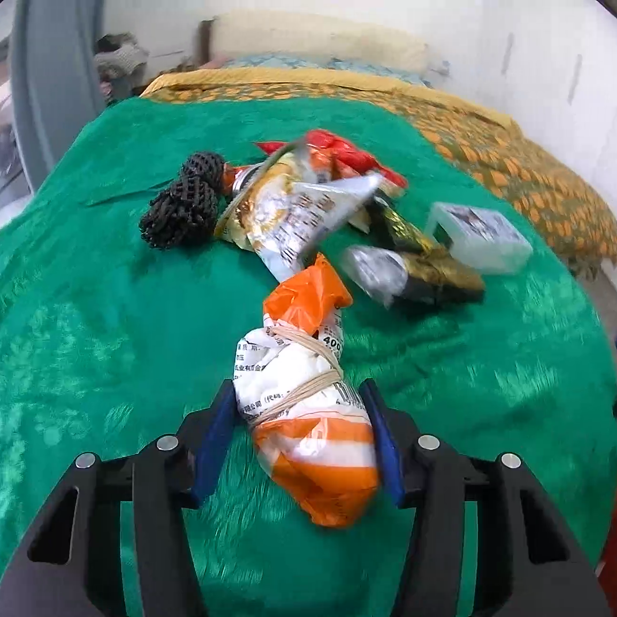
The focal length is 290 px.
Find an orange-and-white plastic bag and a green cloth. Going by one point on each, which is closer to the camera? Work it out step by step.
Orange-and-white plastic bag: at (309, 425), depth ≈ 9.0 cm
Green cloth: at (85, 339), depth ≈ 14.0 cm
Depths: 9.0 < 14.0
Closer: orange-and-white plastic bag
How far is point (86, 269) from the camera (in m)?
0.176
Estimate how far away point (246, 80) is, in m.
0.755
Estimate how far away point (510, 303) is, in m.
0.185
